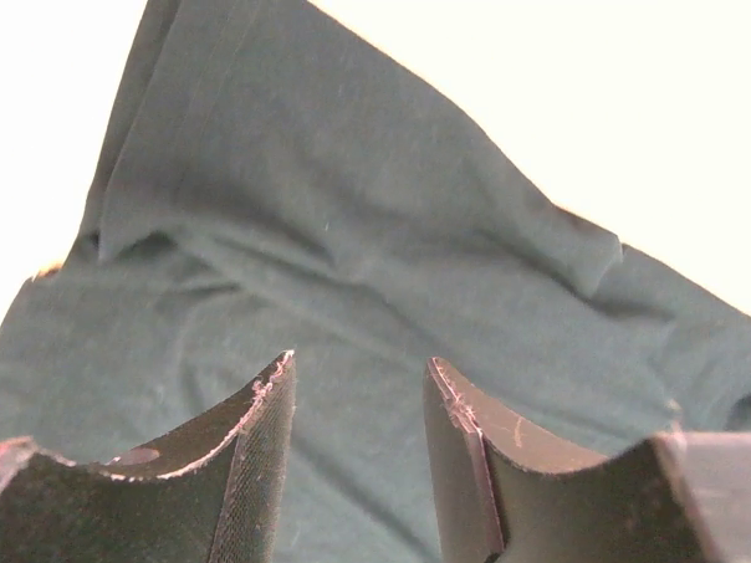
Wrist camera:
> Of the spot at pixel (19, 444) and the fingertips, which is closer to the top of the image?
the fingertips
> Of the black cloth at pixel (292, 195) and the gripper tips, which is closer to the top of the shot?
the black cloth at pixel (292, 195)
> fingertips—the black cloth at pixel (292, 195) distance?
9.4 cm
